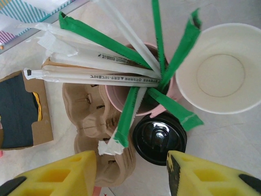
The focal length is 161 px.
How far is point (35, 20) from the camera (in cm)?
48.0
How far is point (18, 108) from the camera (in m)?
0.467
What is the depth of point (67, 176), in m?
0.065
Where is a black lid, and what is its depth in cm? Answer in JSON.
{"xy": [160, 139], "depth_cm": 28.2}
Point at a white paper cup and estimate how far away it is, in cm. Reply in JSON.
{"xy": [222, 67], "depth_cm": 23.1}
